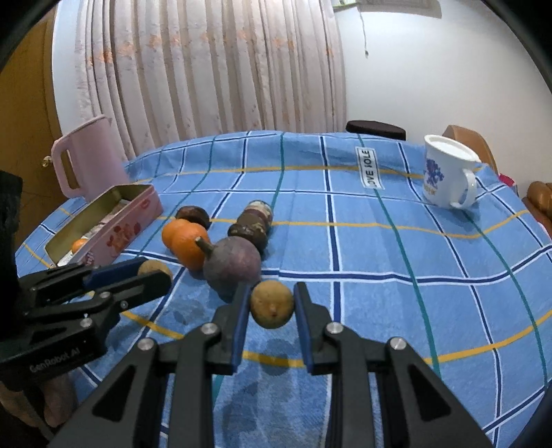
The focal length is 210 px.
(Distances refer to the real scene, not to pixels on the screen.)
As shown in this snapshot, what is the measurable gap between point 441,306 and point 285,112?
1.787 m

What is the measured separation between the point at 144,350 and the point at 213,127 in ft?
4.593

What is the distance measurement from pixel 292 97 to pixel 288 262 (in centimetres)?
179.8

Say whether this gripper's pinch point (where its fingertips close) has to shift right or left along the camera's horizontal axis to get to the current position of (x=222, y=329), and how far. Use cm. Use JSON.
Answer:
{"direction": "left", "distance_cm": 2.1}

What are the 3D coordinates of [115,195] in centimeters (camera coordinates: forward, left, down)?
(34.3, 31.4, -8.4)

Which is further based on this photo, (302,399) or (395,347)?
(302,399)

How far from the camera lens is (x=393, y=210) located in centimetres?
25.1

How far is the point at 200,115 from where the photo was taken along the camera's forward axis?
1131 mm

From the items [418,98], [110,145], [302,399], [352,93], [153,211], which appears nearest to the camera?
[302,399]

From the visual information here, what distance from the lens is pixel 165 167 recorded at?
44.9 centimetres

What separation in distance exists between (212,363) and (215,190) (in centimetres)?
31.3

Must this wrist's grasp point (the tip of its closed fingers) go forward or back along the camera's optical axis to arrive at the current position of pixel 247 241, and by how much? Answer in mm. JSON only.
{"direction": "forward", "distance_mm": 44}

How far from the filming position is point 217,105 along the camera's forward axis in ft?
3.689

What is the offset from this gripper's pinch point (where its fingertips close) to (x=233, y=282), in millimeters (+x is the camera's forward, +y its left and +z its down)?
(27, 28, -1)

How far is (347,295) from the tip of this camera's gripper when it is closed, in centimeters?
7.2

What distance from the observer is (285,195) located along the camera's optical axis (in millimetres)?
304

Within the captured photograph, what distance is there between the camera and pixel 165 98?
2.818 ft

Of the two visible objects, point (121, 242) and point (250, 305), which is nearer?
point (250, 305)

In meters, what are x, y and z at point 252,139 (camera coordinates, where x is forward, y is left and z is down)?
(0.396, 0.035, -0.196)

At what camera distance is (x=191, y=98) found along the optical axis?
1.034 metres

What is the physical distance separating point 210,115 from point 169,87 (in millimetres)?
351

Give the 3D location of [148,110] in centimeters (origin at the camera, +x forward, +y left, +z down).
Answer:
(85.8, 66.0, -68.5)

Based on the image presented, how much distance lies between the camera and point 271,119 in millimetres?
1428

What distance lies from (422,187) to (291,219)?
0.808 feet

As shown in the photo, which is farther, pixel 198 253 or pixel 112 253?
pixel 112 253

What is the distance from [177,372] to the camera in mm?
54

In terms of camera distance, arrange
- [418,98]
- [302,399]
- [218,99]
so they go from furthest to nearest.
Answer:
[418,98] > [218,99] > [302,399]
